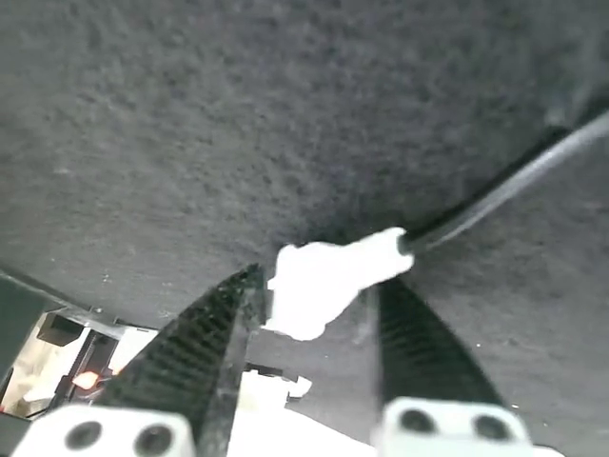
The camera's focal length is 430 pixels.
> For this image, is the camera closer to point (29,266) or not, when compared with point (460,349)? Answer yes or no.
no
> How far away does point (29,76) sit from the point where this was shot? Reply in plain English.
Measured from the camera, point (29,76) is 8.9 cm away.
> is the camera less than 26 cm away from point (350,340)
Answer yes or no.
yes
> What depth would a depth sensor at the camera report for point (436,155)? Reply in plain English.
Along the camera's viewing axis, point (436,155) is 7.9 cm out.
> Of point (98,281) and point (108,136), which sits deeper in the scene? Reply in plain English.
Of the pair point (98,281) and point (108,136), the one farther out is point (98,281).
